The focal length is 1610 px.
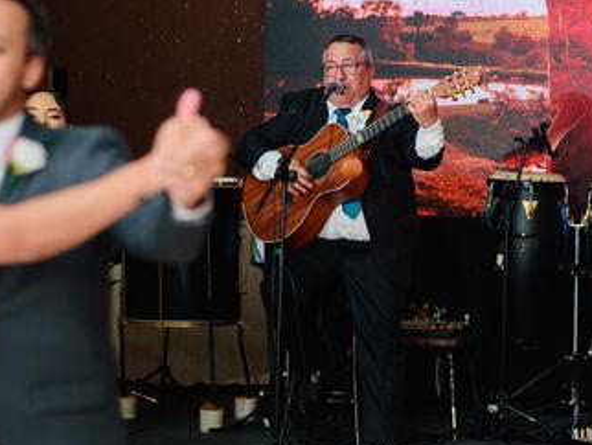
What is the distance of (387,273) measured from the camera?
20.5 feet

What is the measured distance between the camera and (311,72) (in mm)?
8674

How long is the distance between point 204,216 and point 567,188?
5.70 meters

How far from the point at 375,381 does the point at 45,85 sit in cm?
314

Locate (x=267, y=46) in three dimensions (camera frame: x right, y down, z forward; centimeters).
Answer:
(-15, -95, 879)

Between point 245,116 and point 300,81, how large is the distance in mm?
426

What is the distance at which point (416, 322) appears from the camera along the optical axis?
7.27 meters

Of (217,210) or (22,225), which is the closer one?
(22,225)

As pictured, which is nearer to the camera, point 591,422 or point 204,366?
point 591,422

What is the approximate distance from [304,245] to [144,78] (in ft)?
9.78

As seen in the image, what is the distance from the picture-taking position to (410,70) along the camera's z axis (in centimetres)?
843

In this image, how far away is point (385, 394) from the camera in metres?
6.18

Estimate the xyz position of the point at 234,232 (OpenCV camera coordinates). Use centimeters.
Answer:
(-29, 5, 764)

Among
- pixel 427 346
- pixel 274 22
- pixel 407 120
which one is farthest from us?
pixel 274 22

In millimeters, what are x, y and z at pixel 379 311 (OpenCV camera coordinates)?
(325, 347, 6235)

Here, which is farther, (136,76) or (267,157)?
(136,76)

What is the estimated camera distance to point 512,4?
8.25 meters

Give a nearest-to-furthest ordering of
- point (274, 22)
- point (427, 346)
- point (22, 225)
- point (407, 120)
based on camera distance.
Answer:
point (22, 225) < point (407, 120) < point (427, 346) < point (274, 22)

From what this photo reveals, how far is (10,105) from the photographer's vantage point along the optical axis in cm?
245

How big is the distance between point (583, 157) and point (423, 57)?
1.00 metres

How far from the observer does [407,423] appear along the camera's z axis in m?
7.49

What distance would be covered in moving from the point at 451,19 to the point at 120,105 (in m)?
2.00

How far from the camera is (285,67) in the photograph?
8.75 m
